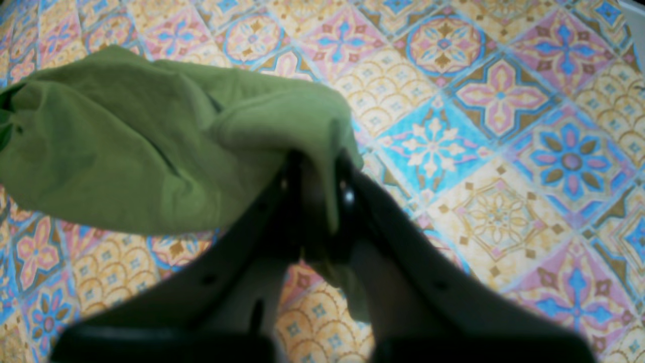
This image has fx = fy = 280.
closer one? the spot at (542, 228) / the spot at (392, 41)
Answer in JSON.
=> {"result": "spot at (542, 228)"}
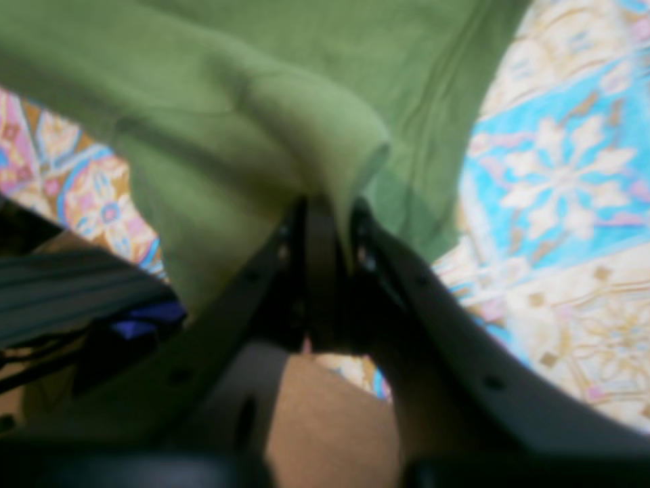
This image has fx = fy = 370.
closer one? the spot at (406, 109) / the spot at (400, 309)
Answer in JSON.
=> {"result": "spot at (400, 309)"}
